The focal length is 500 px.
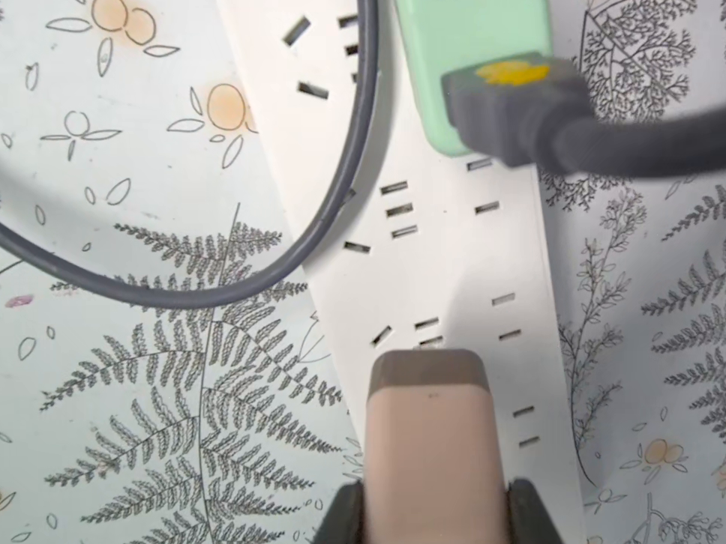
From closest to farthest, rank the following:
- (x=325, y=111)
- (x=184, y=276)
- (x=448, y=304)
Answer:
1. (x=325, y=111)
2. (x=448, y=304)
3. (x=184, y=276)

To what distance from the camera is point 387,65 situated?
0.427 ft

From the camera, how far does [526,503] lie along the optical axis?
3.12 inches

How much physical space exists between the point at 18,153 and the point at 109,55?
0.039m

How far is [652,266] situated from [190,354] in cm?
17.9

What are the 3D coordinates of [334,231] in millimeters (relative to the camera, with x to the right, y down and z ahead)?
(-7, -12, 148)

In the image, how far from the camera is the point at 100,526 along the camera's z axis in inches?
8.57

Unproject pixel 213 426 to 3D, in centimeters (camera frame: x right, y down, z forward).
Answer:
(-5.4, 5.3, 20.4)

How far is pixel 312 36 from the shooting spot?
5.05 inches

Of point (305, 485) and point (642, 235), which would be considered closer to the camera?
point (642, 235)

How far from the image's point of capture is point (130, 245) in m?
0.176

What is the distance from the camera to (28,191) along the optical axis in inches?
6.60

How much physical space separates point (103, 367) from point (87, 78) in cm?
9.1

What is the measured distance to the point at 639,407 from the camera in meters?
0.217

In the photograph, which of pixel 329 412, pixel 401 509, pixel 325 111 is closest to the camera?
pixel 401 509

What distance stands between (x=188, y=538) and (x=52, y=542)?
0.158 ft

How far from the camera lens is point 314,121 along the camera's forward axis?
0.448 feet

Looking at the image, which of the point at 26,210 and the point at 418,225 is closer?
the point at 418,225

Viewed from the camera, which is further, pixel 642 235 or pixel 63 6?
pixel 642 235

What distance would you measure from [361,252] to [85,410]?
4.65 inches

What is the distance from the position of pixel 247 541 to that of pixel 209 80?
172mm

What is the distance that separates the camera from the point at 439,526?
7.9cm

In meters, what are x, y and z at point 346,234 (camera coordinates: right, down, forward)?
(-0.004, -0.011, 0.149)
